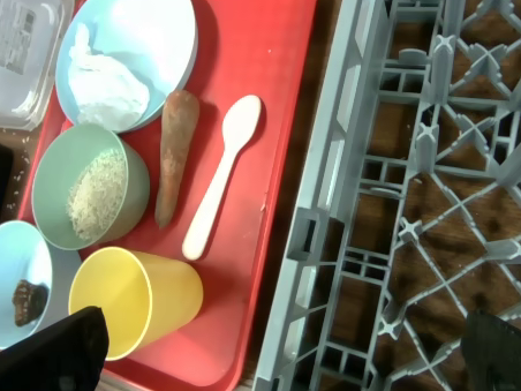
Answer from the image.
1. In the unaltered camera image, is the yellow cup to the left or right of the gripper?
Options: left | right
left
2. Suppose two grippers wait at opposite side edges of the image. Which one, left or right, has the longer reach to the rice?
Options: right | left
right
